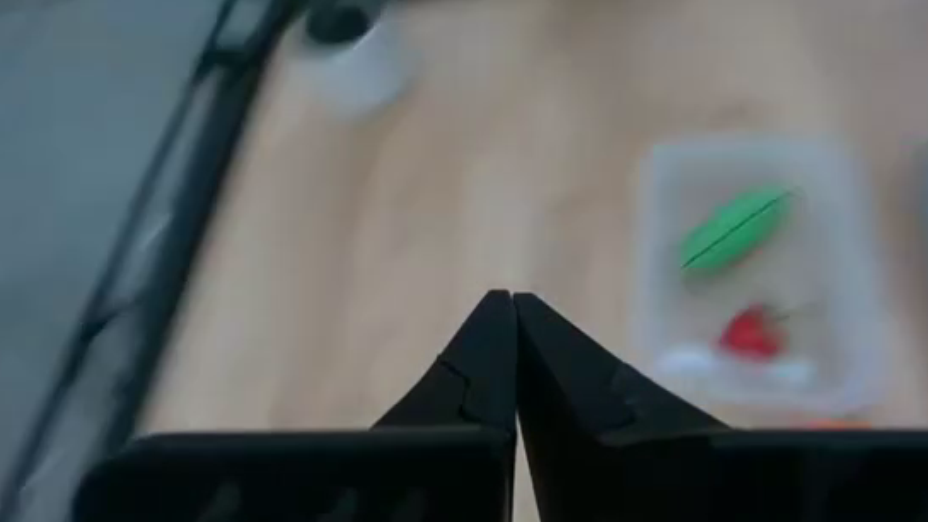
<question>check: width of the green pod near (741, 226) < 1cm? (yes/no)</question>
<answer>No</answer>
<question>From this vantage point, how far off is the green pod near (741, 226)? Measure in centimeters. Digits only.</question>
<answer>35.5</answer>
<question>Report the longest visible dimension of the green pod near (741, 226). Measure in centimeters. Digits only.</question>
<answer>8.8</answer>
